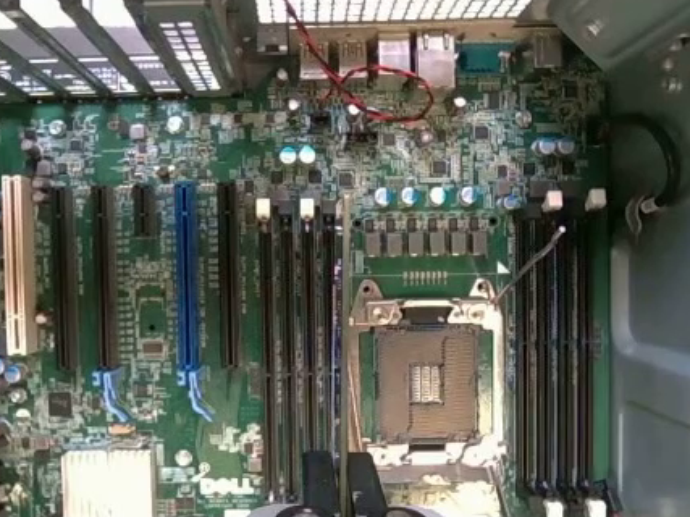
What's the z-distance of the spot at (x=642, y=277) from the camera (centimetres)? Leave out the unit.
30.3
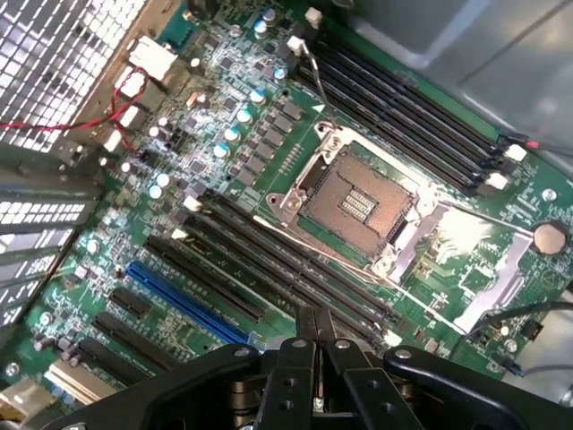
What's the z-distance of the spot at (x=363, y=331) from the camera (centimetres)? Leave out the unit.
22.4
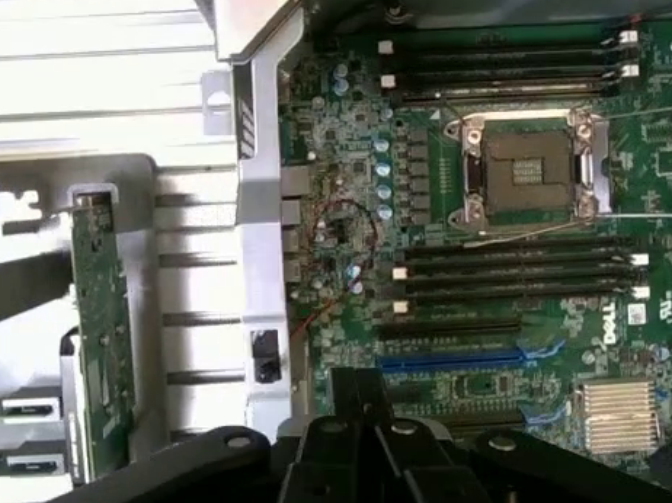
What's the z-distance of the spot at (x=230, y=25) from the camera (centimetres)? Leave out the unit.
20.6
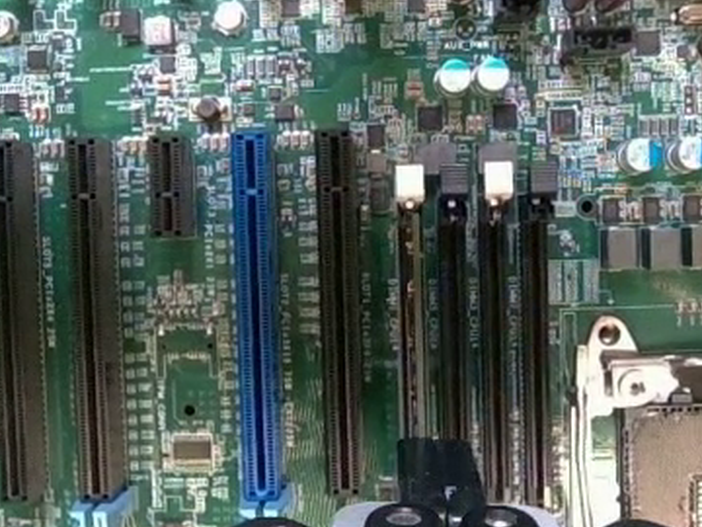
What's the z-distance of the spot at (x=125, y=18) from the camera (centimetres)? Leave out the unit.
19.3
